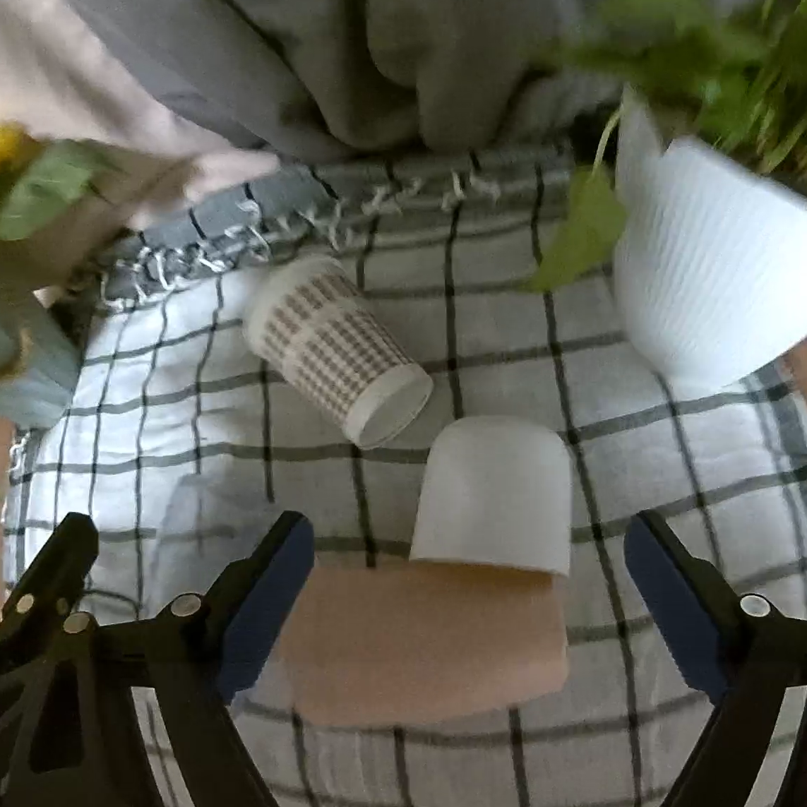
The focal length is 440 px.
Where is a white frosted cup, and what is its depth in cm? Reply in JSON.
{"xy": [494, 503], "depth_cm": 16.1}
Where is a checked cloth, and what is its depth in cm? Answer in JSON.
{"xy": [439, 241], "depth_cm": 29.1}
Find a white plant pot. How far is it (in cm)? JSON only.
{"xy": [729, 267], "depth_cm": 12.9}
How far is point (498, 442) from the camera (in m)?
0.176
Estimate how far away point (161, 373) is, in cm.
27.2
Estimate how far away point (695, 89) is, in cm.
8.7
